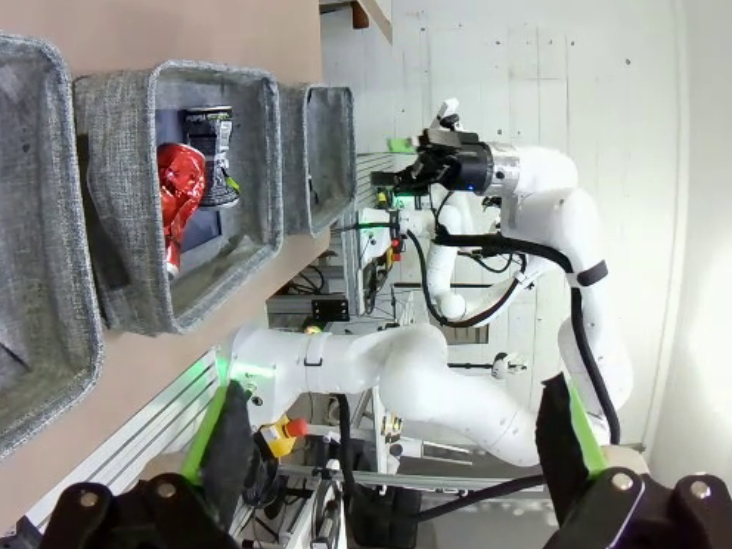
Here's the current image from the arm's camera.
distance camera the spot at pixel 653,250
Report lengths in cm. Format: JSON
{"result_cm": 313.9}

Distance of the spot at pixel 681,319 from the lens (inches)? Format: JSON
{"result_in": 121.8}

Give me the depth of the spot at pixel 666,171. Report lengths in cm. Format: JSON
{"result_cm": 298.8}

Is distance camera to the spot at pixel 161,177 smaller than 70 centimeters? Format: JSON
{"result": true}

